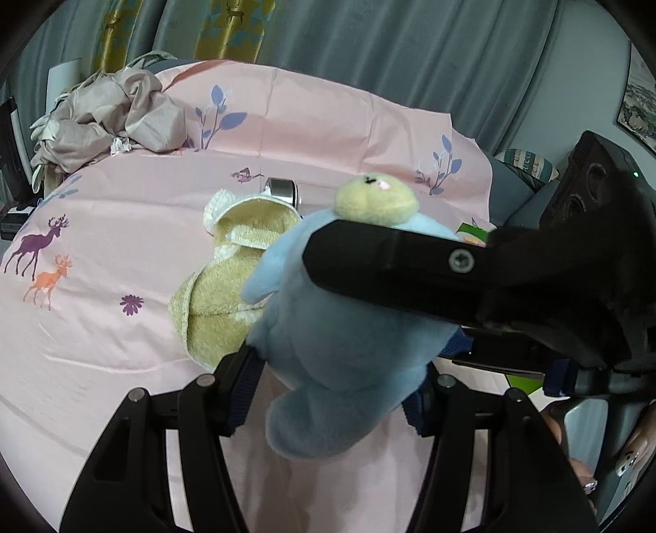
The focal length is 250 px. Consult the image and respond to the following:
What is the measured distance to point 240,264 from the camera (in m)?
0.217

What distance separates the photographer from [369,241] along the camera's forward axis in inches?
2.39

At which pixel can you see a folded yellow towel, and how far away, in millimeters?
(217, 295), 191 millimeters

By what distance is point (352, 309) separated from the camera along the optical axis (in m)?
0.070

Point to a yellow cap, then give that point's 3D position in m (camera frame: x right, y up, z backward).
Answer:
(375, 201), at (0.014, 0.020, -0.071)

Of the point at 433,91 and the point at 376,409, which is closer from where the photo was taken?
the point at 376,409

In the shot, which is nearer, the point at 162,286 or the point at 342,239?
the point at 342,239

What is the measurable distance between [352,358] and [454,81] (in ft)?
4.436

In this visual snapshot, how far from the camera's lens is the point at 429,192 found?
655mm

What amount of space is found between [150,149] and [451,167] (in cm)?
74.0

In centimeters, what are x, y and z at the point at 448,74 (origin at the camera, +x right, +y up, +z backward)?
(56.6, 92.2, -82.3)

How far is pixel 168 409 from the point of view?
62mm

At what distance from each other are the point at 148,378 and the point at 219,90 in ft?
1.812

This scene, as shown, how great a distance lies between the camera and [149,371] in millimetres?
146

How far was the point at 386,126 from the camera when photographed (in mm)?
556

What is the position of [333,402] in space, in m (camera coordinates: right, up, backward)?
(0.002, -0.044, -0.075)

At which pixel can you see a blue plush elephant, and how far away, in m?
[340, 353], 0.072 m

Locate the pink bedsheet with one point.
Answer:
(103,349)

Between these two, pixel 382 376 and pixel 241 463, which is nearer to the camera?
pixel 382 376

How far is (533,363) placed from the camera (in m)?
0.089

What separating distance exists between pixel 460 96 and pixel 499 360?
1.358 metres
